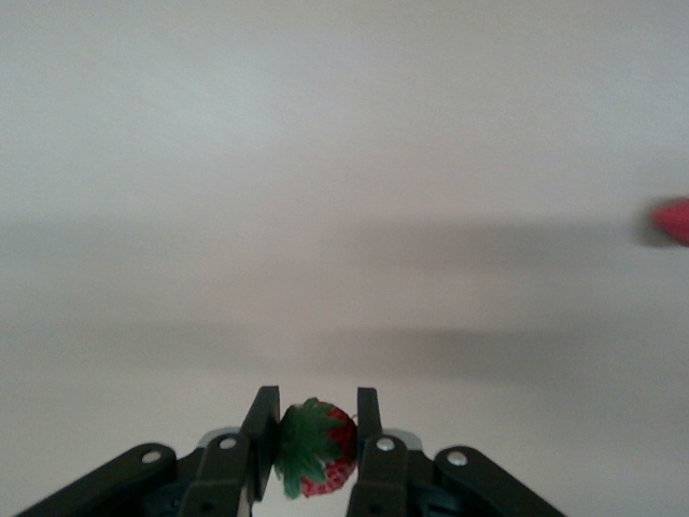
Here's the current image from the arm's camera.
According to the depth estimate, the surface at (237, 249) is 28.4 cm from the camera.
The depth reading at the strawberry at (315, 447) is 13.4 cm.
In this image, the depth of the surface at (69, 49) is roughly 26.1 cm.
